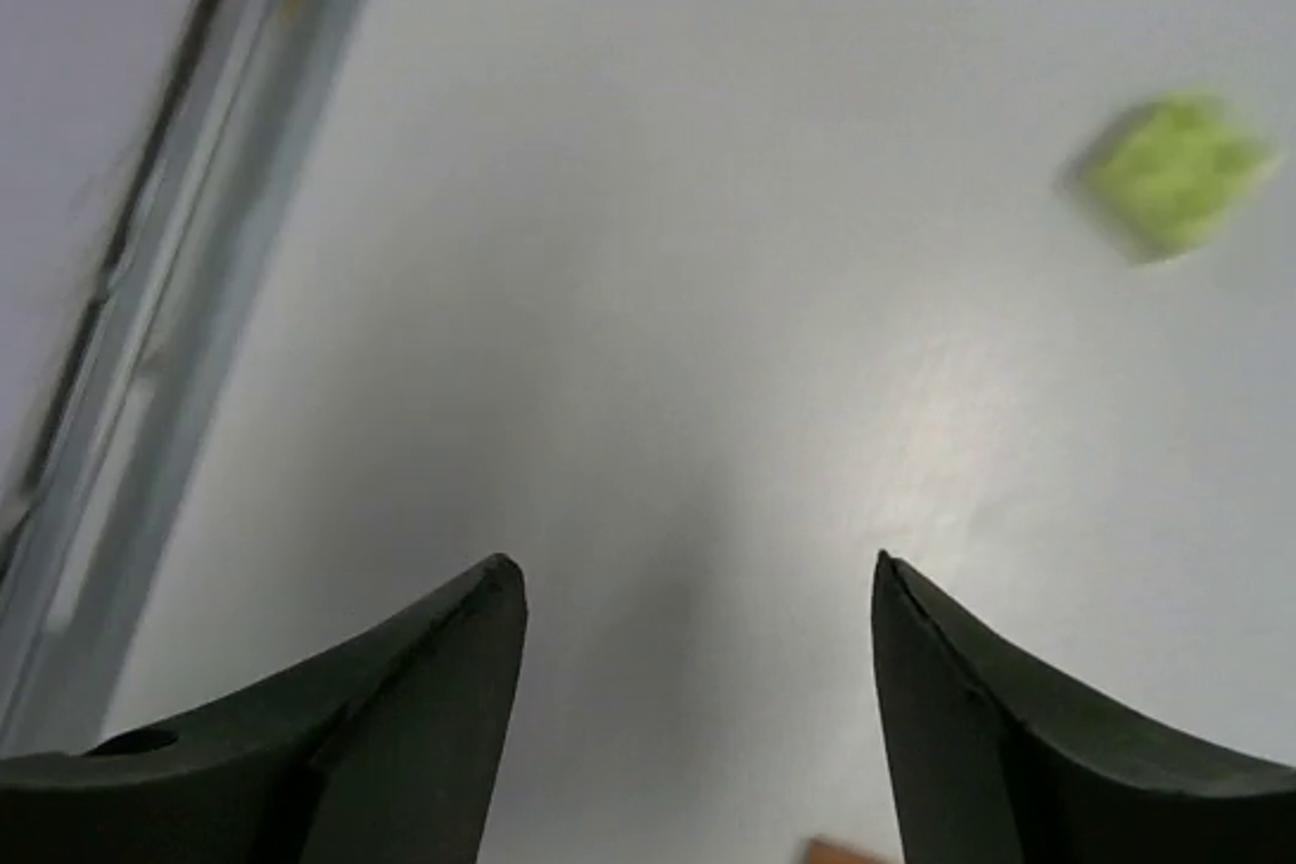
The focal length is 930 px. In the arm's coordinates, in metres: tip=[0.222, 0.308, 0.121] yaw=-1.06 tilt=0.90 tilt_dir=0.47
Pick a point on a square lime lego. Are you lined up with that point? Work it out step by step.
Square lime lego: pixel (1173, 172)
Spot straight below the gripper: (689, 541)
Error right in the image ≈ 0.126 m
Error up in the image ≈ 0.099 m
Image right, in the arm's axes = (cos(yaw), sin(yaw)) = (cos(-1.06), sin(-1.06)) = (0.489, -0.872)
Image up, in the arm's axes = (-sin(yaw), cos(yaw)) = (0.872, 0.489)
Move = error right × image right + error up × image up = 0.126 × (0.489, -0.872) + 0.099 × (0.872, 0.489) = (0.148, -0.061) m
Target = tip + move = (0.222, 0.308) + (0.148, -0.061) = (0.370, 0.247) m
Distance to move = √(0.148² + (-0.061)²) = 0.160 m
Lined up (within 0.02 m)? 0.160 ≥ 0.02, so no
